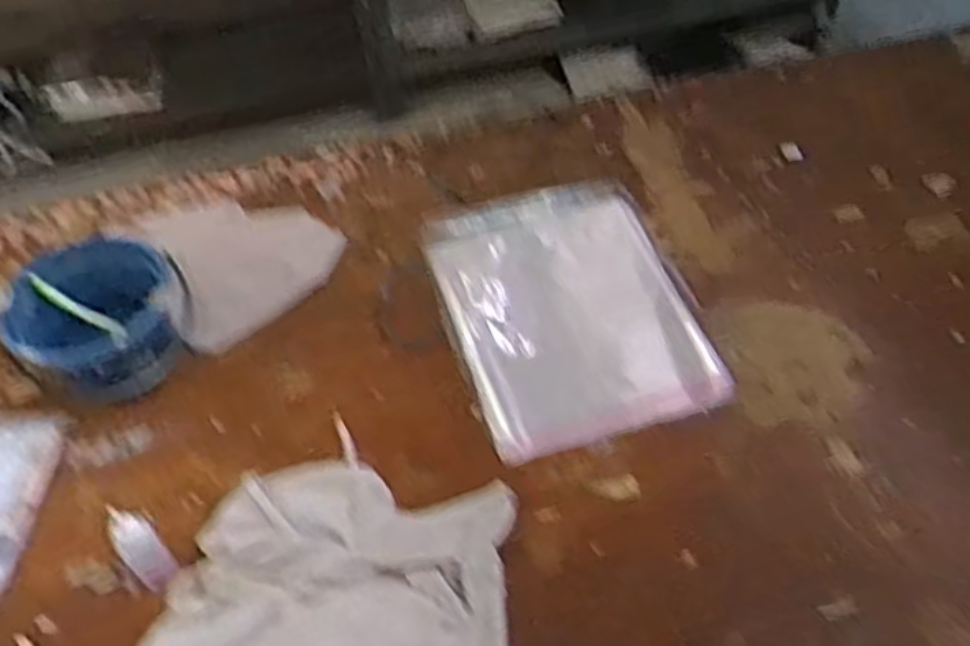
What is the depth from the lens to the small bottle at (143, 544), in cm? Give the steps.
Opposite edges: (108, 506), (165, 588)
Physical size parallel to the image plane ≈ 10.5 cm
Apparent size = √((165 - 108)² + (588 - 506)²) = 100 px
Focal length ≈ 880 px
Distance from the camera = focal length × physical size / apparent size = 880 × 10.5 / 100 = 92.4 cm
